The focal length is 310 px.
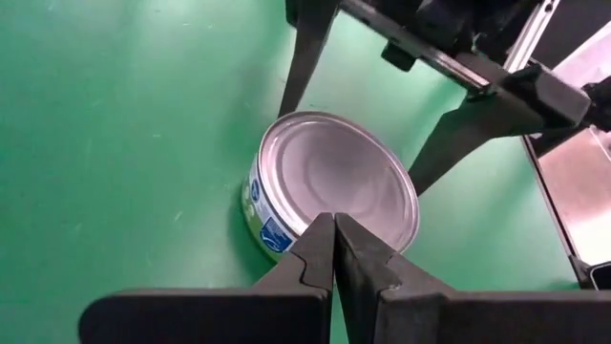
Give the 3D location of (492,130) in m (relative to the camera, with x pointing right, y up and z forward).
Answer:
(0.098, 0.024, 0.163)

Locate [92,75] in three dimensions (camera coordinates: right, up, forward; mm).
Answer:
(-116, 54, 165)

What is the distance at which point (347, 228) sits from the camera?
8.8cm

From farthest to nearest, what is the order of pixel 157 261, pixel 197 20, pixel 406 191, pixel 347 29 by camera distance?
pixel 347 29 → pixel 197 20 → pixel 406 191 → pixel 157 261

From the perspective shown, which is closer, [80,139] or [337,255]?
[337,255]

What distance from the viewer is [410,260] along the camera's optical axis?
0.620 ft

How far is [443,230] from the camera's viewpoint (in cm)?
21.7

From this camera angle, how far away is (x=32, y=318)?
0.102m

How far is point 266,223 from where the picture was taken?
0.131m

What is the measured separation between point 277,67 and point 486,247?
21.1 centimetres

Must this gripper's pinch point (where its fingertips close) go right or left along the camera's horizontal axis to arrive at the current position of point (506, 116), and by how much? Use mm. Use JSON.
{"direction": "right", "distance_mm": 92}

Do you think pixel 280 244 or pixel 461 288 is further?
pixel 461 288

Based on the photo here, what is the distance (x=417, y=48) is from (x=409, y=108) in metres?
0.140

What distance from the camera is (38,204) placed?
12.1cm

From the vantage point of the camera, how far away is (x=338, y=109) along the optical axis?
0.806 feet

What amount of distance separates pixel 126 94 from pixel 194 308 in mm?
171

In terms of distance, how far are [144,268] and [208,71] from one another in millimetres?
136

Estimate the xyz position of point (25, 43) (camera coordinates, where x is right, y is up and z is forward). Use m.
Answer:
(-0.146, 0.068, 0.158)

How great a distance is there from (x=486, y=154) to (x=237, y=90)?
0.261 meters

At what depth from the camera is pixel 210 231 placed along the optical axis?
5.70 inches

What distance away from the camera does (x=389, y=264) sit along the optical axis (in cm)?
6.7

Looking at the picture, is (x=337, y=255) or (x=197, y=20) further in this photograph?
(x=197, y=20)

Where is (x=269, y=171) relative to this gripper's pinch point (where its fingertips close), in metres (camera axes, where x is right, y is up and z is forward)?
(-0.027, 0.021, 0.024)

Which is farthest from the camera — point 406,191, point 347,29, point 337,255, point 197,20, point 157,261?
point 347,29

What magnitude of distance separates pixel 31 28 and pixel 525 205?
39.4 cm

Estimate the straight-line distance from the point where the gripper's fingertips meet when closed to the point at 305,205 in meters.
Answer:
0.025

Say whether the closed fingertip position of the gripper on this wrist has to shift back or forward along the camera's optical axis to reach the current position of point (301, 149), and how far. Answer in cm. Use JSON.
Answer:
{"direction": "forward", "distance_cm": 3.9}
